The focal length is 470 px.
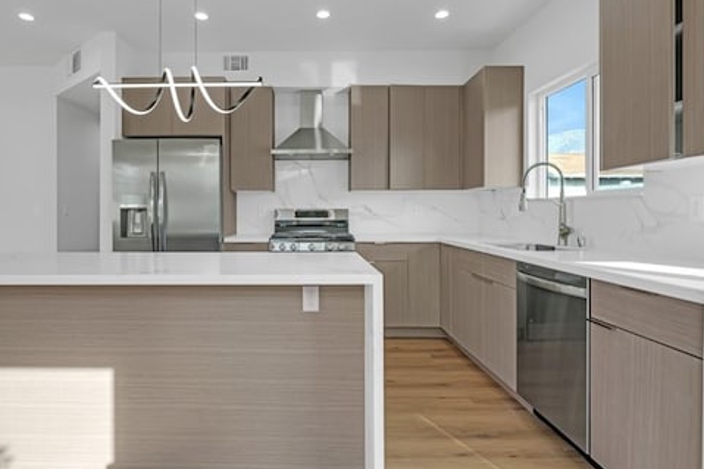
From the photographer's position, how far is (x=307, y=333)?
2.07 metres

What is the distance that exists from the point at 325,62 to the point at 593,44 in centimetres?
241

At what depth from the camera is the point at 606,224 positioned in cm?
292

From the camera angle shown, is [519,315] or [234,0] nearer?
[519,315]

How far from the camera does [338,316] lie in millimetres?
2071

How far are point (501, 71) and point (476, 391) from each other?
8.36ft

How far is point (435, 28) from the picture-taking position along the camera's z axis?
412 centimetres

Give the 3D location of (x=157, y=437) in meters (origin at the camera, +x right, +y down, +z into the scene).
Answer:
(-0.85, 0.88, 2.01)

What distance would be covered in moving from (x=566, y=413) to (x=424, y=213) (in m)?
2.81

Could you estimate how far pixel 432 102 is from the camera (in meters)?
4.50

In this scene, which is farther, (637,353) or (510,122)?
(510,122)

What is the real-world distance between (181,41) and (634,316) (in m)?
4.08

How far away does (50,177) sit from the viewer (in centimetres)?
479

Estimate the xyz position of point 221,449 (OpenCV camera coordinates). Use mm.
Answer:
(-574, 931, 2041)

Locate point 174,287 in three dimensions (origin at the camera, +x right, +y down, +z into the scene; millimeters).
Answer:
(-783, 232, 2005)

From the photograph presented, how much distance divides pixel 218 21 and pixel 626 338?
3.55 m

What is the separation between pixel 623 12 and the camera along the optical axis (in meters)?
2.22

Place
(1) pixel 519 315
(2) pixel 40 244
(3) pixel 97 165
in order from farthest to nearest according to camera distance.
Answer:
1. (3) pixel 97 165
2. (2) pixel 40 244
3. (1) pixel 519 315

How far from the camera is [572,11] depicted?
3.31 metres

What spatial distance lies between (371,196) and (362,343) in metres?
2.94

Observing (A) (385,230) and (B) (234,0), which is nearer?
(B) (234,0)

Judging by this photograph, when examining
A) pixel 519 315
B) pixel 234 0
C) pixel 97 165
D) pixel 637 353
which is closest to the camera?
pixel 637 353

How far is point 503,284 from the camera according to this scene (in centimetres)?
304
